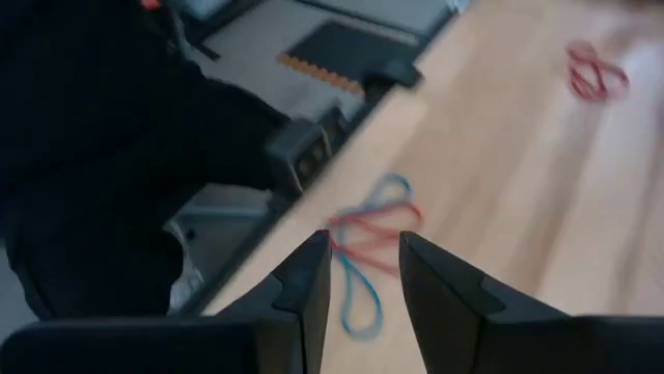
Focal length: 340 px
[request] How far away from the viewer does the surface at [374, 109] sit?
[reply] 33.5cm
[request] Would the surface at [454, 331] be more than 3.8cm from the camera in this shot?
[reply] yes
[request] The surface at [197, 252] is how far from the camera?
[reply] 109.7cm
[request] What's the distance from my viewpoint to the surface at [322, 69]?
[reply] 171.4cm
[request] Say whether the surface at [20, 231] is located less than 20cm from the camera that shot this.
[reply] no
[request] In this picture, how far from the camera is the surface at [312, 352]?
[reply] 7.9cm
